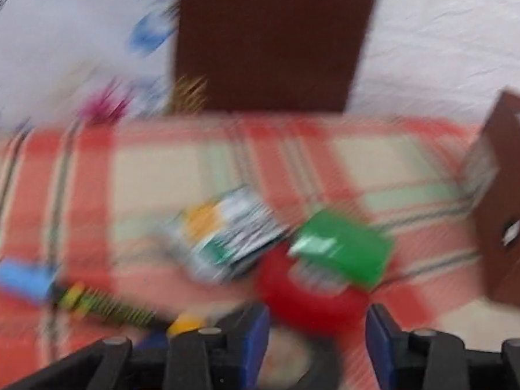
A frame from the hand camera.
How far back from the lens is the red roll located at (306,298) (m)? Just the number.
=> 0.228
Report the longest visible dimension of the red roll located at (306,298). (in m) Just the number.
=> 0.062
